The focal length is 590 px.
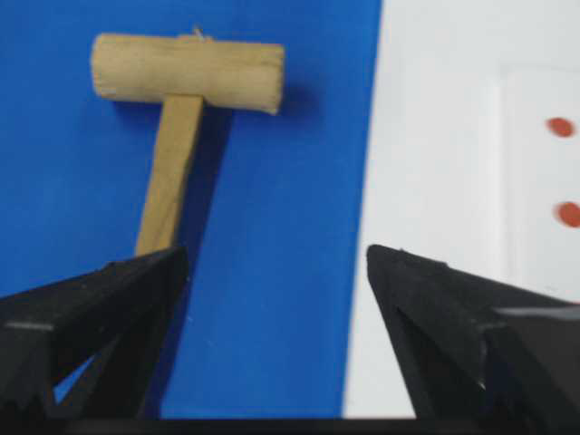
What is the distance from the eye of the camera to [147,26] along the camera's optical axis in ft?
1.355

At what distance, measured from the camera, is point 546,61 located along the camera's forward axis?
0.387 metres

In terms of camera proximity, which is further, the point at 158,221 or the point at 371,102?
the point at 371,102

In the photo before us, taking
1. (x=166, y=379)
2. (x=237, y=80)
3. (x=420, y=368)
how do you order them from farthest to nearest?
(x=237, y=80)
(x=166, y=379)
(x=420, y=368)

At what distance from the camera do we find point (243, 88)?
13.61 inches

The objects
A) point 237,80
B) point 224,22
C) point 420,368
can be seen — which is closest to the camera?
point 420,368

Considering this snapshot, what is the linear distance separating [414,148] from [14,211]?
0.783ft

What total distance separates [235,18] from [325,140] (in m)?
0.125

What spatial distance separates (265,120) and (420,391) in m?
0.266

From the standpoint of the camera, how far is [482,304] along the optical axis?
9.6 cm

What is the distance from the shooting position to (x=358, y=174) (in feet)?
1.141

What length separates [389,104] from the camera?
1.226 ft

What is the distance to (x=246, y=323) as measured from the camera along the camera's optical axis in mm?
304

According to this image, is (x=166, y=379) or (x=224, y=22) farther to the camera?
(x=224, y=22)

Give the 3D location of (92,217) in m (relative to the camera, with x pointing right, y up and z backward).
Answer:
(-0.110, 0.006, -0.337)

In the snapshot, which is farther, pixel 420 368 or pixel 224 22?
pixel 224 22

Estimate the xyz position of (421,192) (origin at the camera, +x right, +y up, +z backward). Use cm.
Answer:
(7.8, 2.0, -34.0)

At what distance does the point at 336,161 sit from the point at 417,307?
241 mm

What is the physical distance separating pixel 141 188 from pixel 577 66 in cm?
28.0

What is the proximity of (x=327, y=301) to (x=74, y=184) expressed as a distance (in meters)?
0.165

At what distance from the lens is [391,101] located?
375 mm

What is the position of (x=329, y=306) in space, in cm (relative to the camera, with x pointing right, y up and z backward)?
(2.3, -4.2, -30.7)

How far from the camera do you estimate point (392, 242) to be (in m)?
0.325
